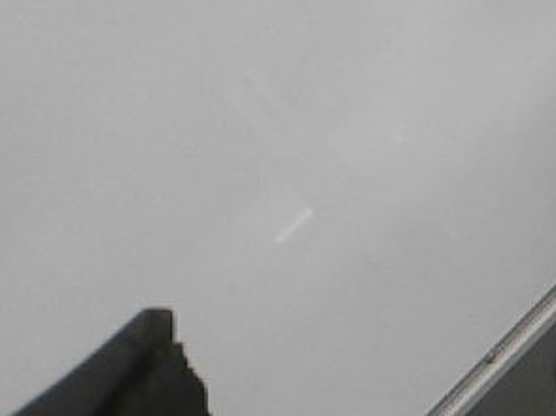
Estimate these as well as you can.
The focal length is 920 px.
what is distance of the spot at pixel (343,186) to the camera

37.2 cm

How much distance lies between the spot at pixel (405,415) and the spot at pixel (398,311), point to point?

5.5 cm

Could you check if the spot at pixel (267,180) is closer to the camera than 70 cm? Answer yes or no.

yes

